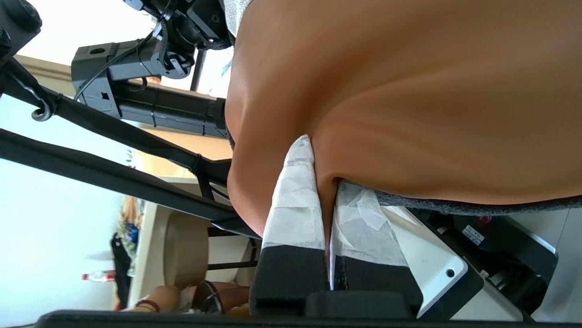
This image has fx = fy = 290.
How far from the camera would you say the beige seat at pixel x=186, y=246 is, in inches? The beige seat at pixel x=186, y=246 sits about 56.8 in away.
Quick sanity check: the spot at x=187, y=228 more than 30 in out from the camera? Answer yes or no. Yes.
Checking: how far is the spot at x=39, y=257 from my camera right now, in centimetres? The spot at x=39, y=257 sits about 159.4 cm away.
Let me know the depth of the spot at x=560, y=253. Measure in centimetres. It's about 45.2 cm away.
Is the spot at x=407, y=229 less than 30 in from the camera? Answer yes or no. Yes.
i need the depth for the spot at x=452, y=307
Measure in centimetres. I'd say 49.0 cm.
